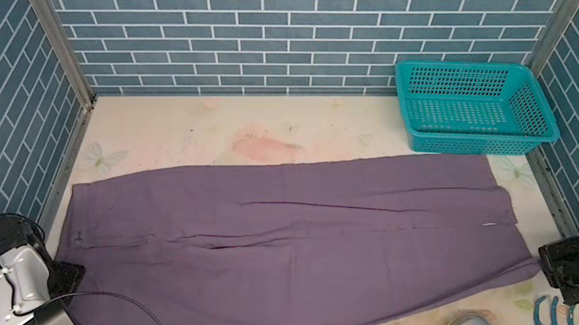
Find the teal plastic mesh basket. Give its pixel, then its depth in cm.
(444, 107), 121.7 cm
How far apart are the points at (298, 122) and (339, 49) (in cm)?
21.5
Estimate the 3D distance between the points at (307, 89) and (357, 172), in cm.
29.9
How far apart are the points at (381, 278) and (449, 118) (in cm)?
50.0
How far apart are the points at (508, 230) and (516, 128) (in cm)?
31.2
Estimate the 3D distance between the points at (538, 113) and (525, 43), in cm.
18.5
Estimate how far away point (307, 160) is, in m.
1.10
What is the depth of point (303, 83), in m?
1.25
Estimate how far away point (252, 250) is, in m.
0.92
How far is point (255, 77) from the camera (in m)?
1.22
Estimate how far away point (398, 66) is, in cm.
117.0
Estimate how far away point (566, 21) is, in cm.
105.8
